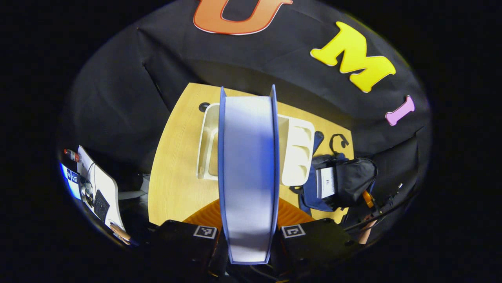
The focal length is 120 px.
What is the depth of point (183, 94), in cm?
51.8
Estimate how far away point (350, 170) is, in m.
0.422
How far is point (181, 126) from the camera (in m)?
0.474
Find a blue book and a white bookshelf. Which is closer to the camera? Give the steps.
Blue book: pixel (248, 177), depth ≈ 9.1 cm
White bookshelf: pixel (298, 153), depth ≈ 38.3 cm
Depths: 9.1 < 38.3
Answer: blue book
